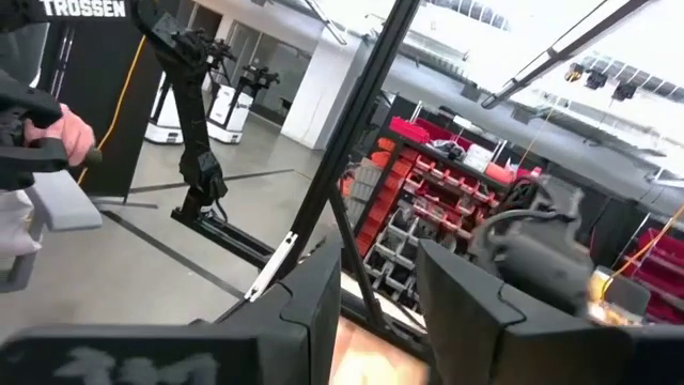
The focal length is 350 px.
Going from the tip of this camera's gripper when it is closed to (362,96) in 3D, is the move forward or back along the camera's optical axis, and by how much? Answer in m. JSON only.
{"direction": "forward", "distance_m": 0.491}

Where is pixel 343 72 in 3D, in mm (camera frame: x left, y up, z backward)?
(0, 1769, -4969)

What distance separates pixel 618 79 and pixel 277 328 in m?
4.824

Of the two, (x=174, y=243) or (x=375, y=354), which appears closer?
(x=375, y=354)

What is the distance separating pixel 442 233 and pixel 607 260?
9.668 ft

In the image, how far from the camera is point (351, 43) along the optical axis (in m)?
4.892

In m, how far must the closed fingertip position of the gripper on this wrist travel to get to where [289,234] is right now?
0.561

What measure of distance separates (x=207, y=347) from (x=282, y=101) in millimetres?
5280

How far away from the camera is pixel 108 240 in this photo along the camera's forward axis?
1785mm

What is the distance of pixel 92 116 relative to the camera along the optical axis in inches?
76.12

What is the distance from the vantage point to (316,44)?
488.6 centimetres

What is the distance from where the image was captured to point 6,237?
26.06 inches

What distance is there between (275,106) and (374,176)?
3.084 meters

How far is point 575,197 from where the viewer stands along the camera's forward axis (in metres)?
0.384

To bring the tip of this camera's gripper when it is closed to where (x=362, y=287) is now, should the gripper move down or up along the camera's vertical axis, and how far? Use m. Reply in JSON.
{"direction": "down", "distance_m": 0.164}

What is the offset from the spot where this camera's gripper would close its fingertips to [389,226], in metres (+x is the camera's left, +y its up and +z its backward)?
(-0.288, -0.186, -2.132)

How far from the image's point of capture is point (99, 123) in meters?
1.985

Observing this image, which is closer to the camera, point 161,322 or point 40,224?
point 40,224

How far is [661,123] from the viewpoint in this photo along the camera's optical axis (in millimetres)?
3724

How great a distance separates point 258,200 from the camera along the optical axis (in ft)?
10.416

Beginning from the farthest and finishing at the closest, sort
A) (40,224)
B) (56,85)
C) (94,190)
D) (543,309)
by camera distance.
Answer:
1. (94,190)
2. (56,85)
3. (40,224)
4. (543,309)

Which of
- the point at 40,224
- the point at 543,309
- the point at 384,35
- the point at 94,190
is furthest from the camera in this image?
the point at 94,190

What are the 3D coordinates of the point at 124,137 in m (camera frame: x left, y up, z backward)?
(1.361, 0.356, -2.121)

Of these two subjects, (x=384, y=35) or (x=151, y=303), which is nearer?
(x=384, y=35)

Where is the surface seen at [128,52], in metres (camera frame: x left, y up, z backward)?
(1.235, 0.814, -1.959)

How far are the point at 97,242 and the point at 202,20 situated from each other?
3869 millimetres

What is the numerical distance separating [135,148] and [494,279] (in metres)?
2.560
